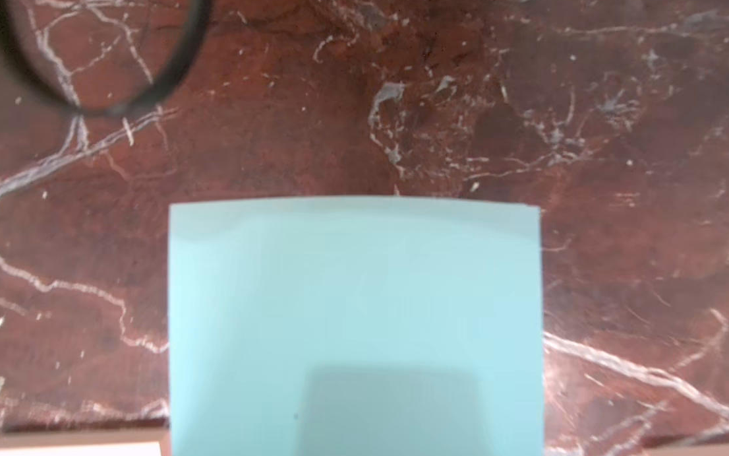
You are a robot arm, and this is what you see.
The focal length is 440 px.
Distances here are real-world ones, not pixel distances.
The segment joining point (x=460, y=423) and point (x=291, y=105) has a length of 4.6 inches.
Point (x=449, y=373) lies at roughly 3.2 inches from the camera.
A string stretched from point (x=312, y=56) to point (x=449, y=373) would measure 4.5 inches.
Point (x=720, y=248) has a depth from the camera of 6.1 inches.
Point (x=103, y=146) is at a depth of 6.5 inches.
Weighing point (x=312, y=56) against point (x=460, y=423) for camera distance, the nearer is point (x=460, y=423).
